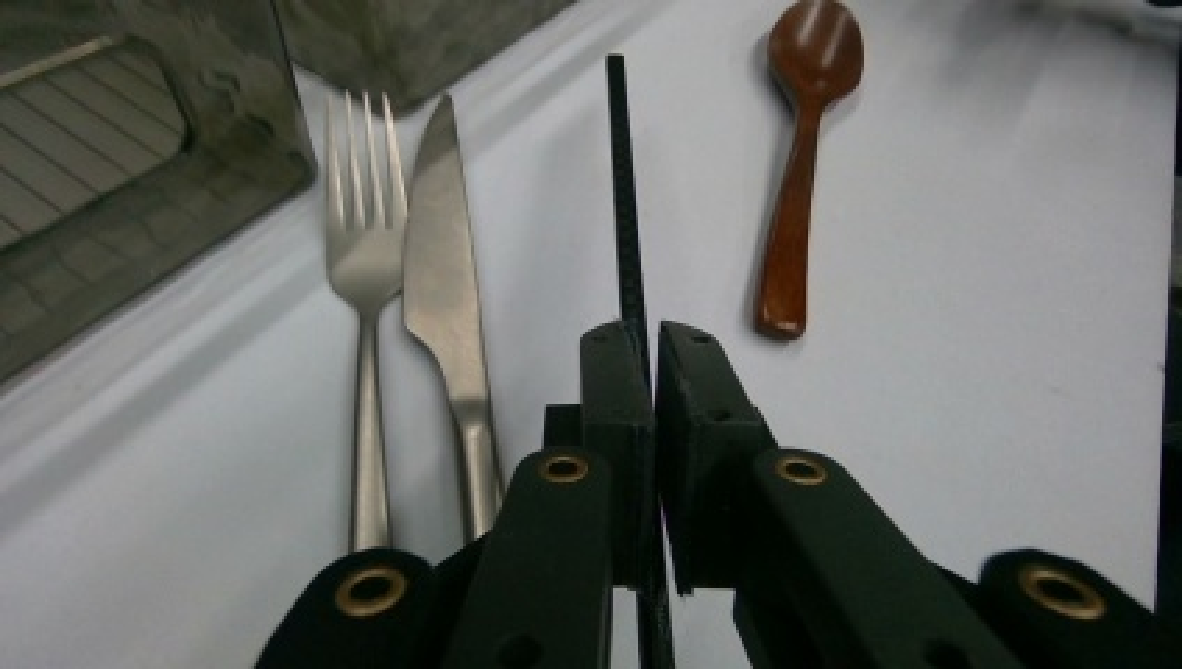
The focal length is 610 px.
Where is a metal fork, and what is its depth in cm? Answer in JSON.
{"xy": [366, 204], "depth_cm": 19.1}
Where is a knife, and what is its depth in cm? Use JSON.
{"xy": [441, 296], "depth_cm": 17.2}
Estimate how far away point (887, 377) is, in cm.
18.3
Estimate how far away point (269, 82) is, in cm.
15.8
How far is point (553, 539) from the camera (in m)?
0.058
